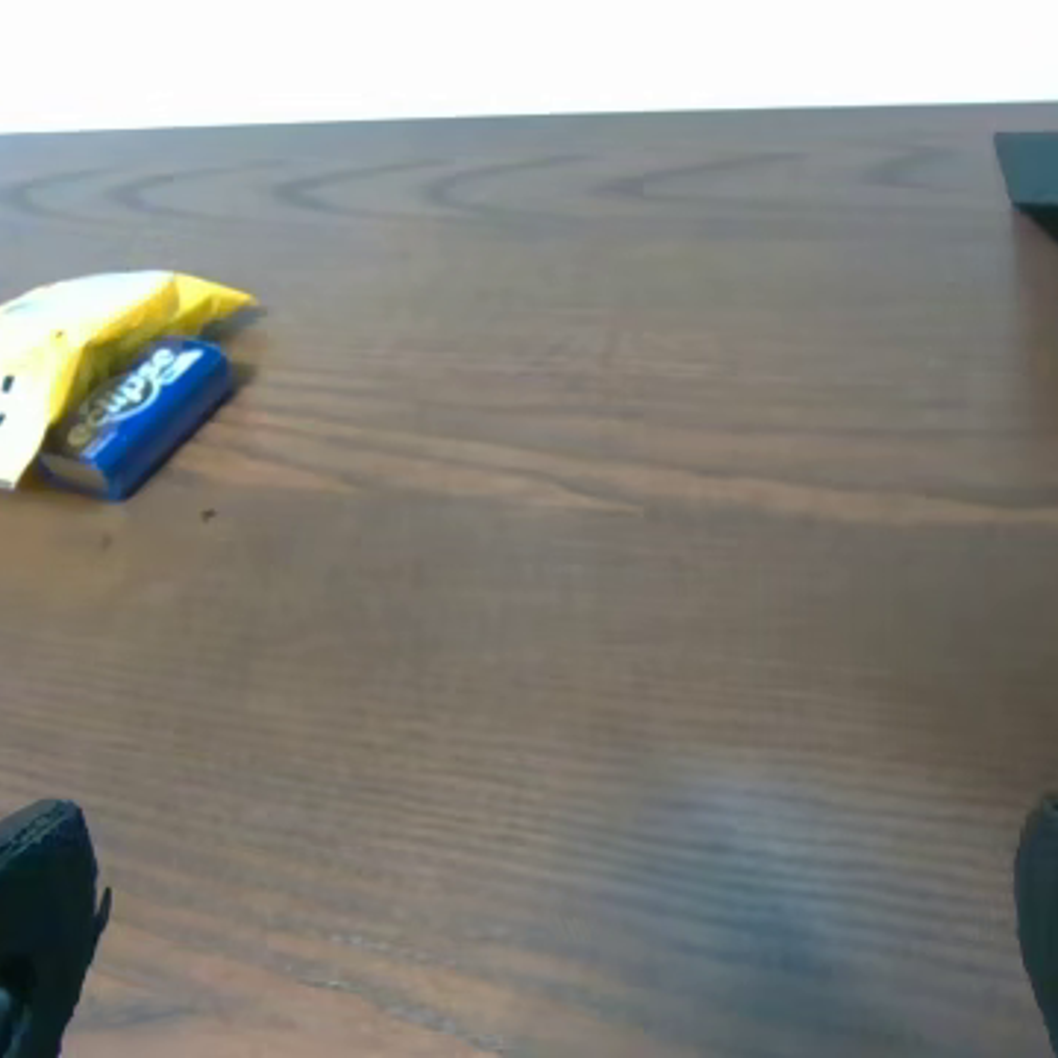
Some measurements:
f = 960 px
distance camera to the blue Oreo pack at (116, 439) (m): 0.36
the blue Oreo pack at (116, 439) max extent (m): 0.08
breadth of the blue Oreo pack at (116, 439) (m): 0.04
